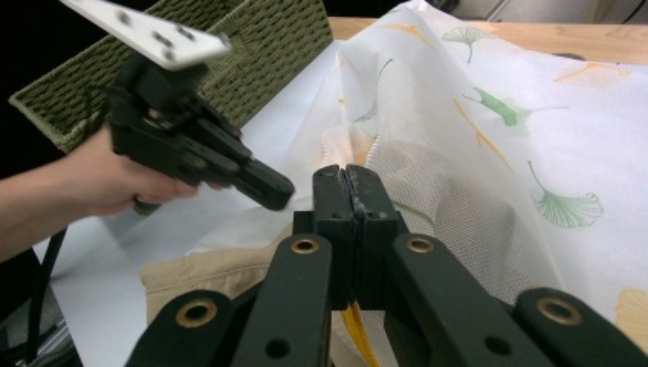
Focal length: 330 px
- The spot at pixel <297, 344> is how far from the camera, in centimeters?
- ~4.8 cm.
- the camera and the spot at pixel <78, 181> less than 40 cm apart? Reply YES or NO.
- YES.
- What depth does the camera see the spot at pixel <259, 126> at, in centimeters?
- ~43.0 cm.
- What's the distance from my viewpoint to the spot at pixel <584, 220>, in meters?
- ~0.226 m.
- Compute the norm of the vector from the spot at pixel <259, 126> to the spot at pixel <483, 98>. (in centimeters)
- ~26.3 cm.
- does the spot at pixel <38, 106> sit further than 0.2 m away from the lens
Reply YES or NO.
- YES.
